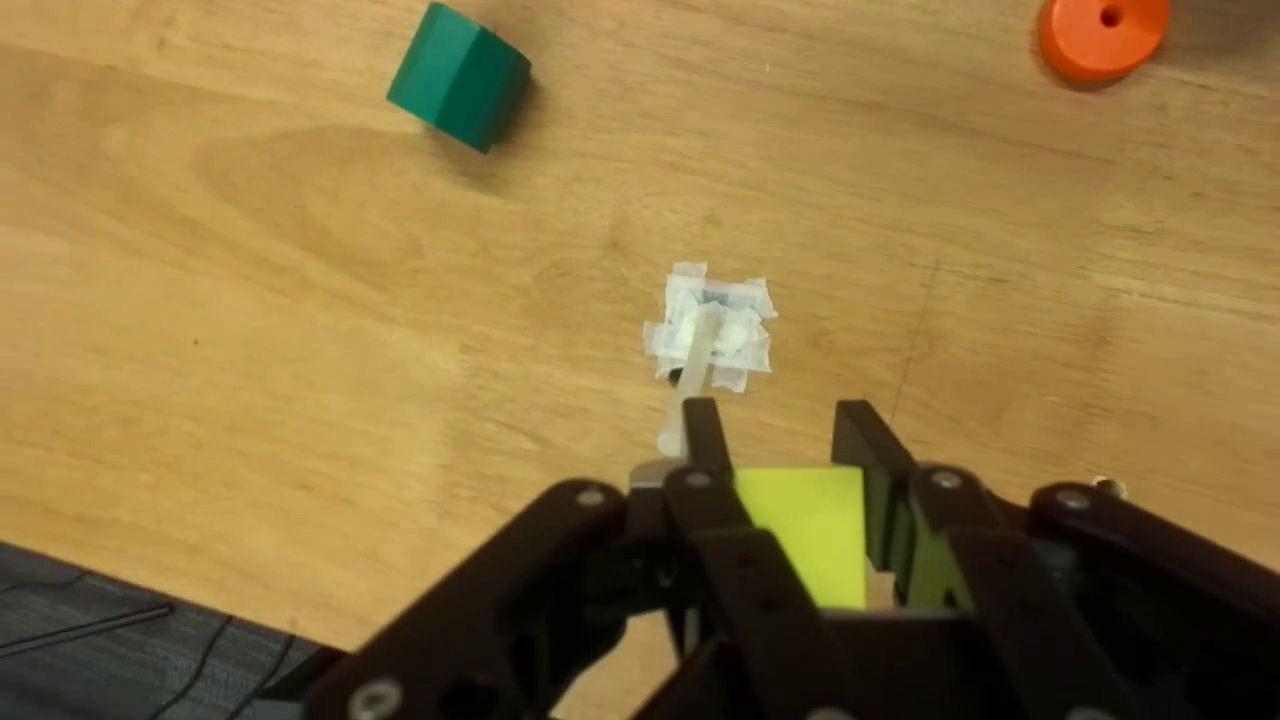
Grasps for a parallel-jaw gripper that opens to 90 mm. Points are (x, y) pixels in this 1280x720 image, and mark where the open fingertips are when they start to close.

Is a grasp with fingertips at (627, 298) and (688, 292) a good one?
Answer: No

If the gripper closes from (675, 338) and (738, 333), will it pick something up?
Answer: Yes

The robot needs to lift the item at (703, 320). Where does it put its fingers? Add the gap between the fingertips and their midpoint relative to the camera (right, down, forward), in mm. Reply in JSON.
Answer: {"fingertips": [[665, 338], [750, 340]], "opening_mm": 32, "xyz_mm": [24, -9, 273]}

